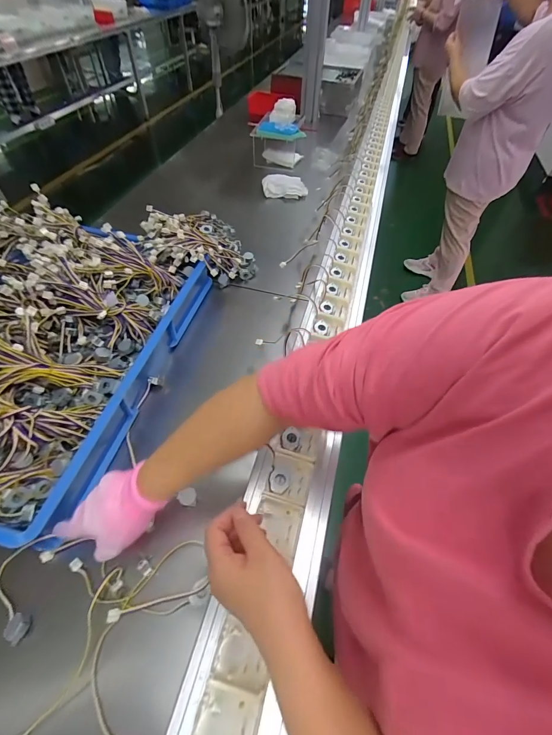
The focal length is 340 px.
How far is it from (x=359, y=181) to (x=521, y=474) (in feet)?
2.929

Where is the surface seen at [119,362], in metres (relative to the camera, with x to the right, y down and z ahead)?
(-0.275, -0.012, 0.599)

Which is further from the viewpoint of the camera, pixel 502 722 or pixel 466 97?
pixel 466 97

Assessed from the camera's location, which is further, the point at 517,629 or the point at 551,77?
the point at 551,77

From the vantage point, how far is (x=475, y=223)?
1496mm

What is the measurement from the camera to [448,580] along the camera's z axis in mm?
219

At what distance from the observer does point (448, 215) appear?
146.9 cm

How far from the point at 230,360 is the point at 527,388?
2.476 ft

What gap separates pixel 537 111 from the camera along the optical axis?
111.1 cm

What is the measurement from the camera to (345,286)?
0.620m

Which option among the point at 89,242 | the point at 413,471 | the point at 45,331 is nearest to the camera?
the point at 413,471

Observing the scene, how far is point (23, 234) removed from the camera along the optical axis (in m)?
0.680

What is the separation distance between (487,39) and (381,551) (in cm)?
205.0

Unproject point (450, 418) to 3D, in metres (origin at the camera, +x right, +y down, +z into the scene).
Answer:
(0.116, 0.033, 0.222)

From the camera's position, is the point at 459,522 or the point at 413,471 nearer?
the point at 459,522

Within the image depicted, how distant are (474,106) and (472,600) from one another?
1.505 meters

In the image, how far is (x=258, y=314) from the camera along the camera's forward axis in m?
0.832

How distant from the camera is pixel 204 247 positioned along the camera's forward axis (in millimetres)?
732

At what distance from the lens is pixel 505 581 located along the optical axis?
19.2 cm

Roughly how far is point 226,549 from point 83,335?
1.554 ft

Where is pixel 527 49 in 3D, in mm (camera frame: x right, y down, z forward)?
(774, -982, 948)

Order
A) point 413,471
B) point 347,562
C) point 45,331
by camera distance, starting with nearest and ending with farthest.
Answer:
point 413,471
point 347,562
point 45,331

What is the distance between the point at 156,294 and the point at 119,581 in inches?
19.30
